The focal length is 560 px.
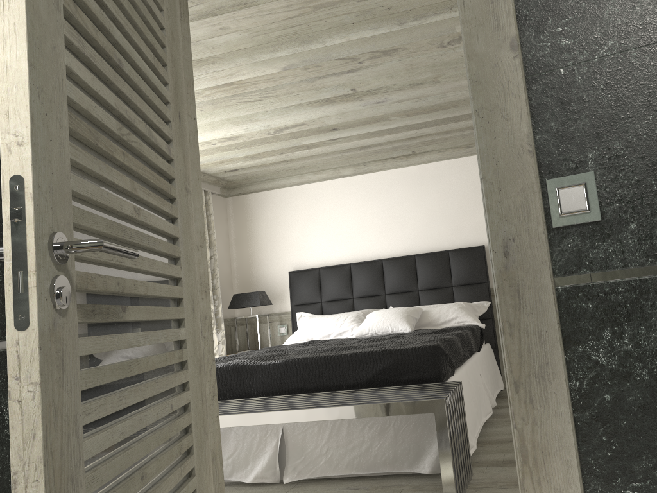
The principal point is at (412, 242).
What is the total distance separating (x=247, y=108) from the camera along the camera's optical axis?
4.60m

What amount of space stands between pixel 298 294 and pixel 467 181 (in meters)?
2.43

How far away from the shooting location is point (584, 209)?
1.44m

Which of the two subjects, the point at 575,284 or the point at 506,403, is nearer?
the point at 575,284

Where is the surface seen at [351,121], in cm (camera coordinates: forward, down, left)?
(519, -112, 56)

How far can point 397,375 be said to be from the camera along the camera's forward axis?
3.57m

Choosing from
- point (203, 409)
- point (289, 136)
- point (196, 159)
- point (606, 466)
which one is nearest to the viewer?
point (606, 466)

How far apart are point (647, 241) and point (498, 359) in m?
4.94

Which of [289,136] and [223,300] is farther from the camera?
[223,300]

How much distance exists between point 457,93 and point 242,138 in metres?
2.10

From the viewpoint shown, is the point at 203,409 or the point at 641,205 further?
the point at 203,409

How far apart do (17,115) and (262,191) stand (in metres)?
6.28

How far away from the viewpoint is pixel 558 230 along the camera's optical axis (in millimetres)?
1476

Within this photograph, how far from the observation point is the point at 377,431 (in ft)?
11.6

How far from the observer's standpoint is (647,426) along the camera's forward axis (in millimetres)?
1365

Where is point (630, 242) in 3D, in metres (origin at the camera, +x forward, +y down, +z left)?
(1.40, 0.00, -0.55)

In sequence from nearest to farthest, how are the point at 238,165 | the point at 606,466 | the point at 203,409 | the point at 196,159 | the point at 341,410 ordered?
the point at 606,466 < the point at 203,409 < the point at 196,159 < the point at 341,410 < the point at 238,165

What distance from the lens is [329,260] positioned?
6.85 m

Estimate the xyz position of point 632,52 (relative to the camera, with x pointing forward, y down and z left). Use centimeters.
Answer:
(143, -48, -56)

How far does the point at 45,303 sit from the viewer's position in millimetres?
982

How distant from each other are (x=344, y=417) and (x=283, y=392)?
0.94m

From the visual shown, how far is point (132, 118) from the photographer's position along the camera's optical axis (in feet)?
4.94

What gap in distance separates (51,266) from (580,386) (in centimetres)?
121
